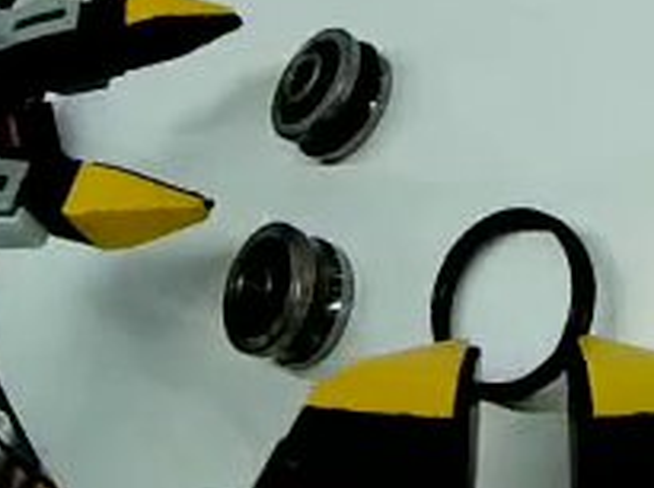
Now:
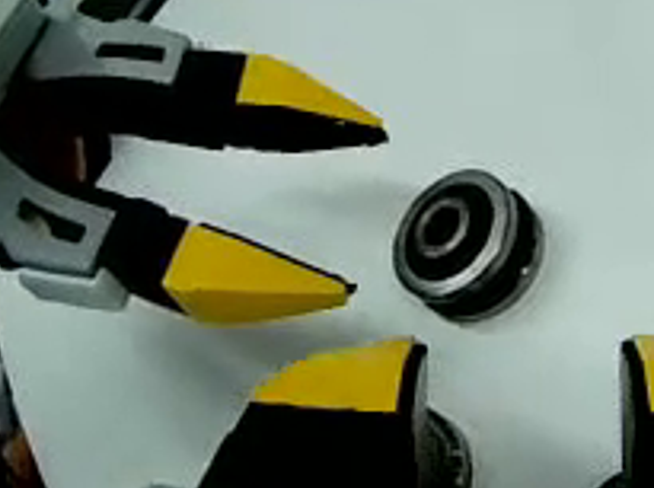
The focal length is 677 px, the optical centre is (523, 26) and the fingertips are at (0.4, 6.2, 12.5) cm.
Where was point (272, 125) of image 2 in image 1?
[153, 44]
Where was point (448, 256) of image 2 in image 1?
[306, 97]
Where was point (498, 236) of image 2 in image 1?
[344, 72]
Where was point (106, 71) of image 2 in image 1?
[22, 38]
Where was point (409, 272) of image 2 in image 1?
[281, 123]
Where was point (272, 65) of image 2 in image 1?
out of view
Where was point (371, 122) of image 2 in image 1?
[228, 12]
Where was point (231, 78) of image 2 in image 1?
[118, 9]
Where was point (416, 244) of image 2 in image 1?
[284, 97]
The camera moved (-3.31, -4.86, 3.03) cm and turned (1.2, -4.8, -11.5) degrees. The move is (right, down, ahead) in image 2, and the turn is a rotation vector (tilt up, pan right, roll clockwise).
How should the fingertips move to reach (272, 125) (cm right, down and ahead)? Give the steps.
Same point in image 1: (153, 44)
Lens distortion: too large to triangulate
Depth by eye ~ 19.4 cm
Right of the camera ~ -7.6 cm
Down from the camera ~ 3.0 cm
From the fingertips = (right, down, depth) - fingertips = (-7.6, 3.0, 19.4) - (0.4, 6.2, 12.5) = (-8.0, -3.2, 6.9) cm
Is that point where the fingertips would close? no
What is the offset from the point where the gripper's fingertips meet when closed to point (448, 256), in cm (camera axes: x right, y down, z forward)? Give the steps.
Same point in image 1: (306, 97)
Lens distortion: small
Corrected for the turn = (306, 97) rotated by (-1.2, 4.8, 11.5) degrees = (355, 71)
Disparity in y = 71 - 256 = -185 px
Pixels from centre = 71 - 26 = 45 px
Depth = (focal length * move down - pixels from centre * move ahead) / disparity = (677 * (-4.86) - 45 * 3.03) / (-185) = (-3290.22 - 136.35) / (-185) = -3426.57 / (-185) = 18.5 cm
Right of the camera ~ -2.1 cm
Down from the camera ~ 6.6 cm
From the fingertips = (right, down, depth) - fingertips = (-2.1, 6.6, 18.5) - (0.4, 6.2, 12.5) = (-2.5, 0.4, 6.0) cm
Is that point where the fingertips would close? no
